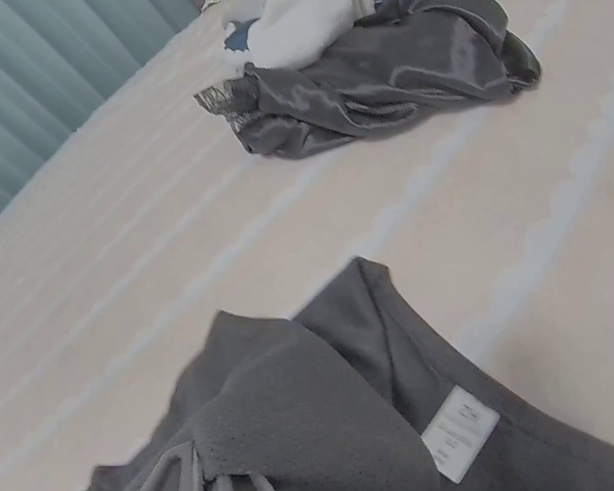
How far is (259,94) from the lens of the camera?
270 millimetres

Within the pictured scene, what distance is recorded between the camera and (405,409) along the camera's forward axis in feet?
0.445

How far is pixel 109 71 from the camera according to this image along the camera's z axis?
114.0cm

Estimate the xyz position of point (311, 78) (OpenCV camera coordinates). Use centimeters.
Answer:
(0.8, -12.7, 26.0)

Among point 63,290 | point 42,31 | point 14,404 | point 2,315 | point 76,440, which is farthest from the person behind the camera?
point 42,31

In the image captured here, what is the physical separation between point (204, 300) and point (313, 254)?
0.079 m

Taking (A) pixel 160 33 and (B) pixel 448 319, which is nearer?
(B) pixel 448 319

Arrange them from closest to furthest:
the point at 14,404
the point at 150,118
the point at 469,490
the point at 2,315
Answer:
the point at 469,490 < the point at 14,404 < the point at 2,315 < the point at 150,118

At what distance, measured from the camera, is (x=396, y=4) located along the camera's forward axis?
0.813ft

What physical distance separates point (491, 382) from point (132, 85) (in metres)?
1.008

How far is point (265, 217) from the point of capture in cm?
24.8

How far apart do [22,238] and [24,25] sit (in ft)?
3.197

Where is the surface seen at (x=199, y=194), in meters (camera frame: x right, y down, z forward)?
(-0.096, -0.048, 0.306)

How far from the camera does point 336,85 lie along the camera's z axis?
0.248m

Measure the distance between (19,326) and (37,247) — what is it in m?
0.184

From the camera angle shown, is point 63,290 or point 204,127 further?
point 204,127

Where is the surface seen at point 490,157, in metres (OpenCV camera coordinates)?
(0.108, -0.050, 0.199)

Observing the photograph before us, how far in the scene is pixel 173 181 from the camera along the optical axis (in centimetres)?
34.6

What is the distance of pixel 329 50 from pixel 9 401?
443mm

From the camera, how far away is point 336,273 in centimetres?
19.3

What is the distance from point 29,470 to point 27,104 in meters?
1.363

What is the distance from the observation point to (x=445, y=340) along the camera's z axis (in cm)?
15.1

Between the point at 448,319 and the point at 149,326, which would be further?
the point at 149,326
